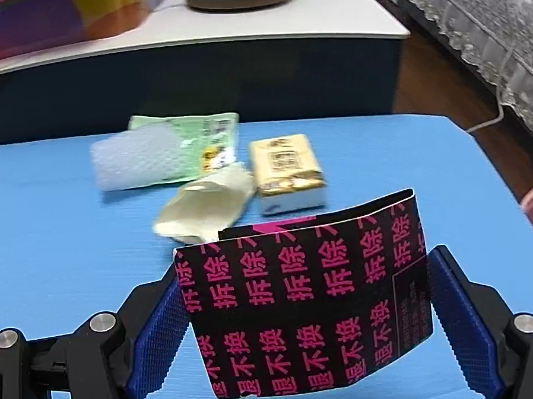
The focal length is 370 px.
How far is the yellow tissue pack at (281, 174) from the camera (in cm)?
30.3
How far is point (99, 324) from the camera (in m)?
0.07
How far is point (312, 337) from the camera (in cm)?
9.1
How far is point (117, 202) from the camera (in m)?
0.29
